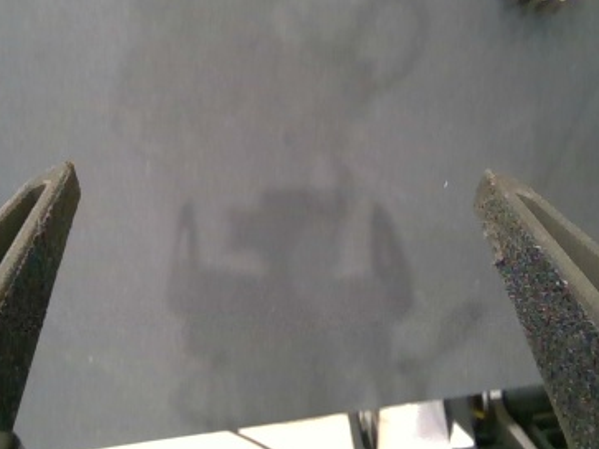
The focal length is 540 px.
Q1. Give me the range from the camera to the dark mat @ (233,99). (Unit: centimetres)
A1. I'd estimate 29cm.

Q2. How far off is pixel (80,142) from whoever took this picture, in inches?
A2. The camera is 11in from pixel (80,142).

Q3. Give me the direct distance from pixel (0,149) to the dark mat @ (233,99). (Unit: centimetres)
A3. Around 14cm.

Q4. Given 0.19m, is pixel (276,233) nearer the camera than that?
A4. no

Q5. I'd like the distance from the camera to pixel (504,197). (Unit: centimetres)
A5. Approximately 12cm.

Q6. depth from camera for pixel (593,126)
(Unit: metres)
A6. I'd say 0.30m.

